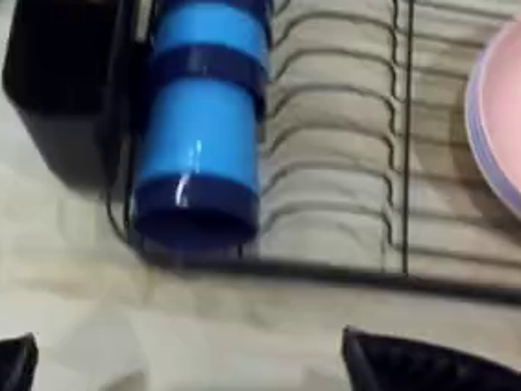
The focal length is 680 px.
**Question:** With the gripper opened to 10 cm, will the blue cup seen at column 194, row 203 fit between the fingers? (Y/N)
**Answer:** Y

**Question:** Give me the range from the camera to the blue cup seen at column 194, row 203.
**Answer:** approximately 36.2 cm

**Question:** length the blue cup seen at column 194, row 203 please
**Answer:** approximately 10.3 cm

